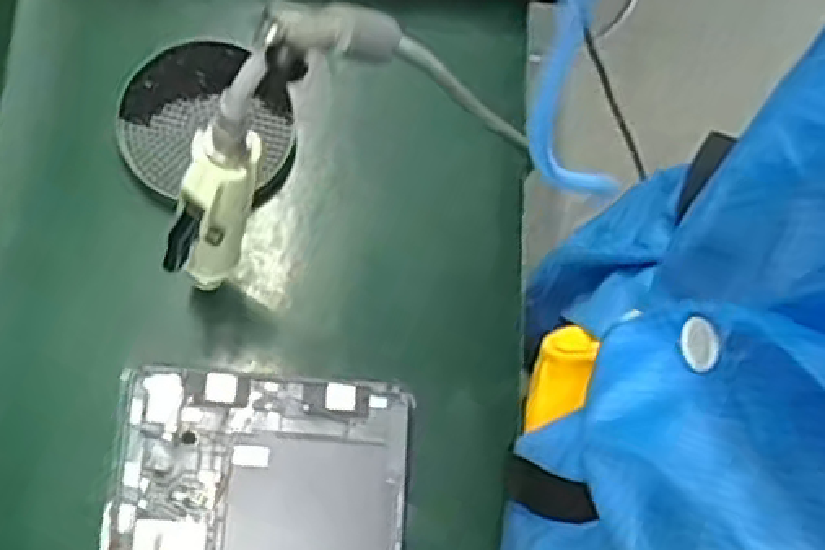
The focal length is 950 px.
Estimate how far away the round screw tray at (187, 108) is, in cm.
61.9
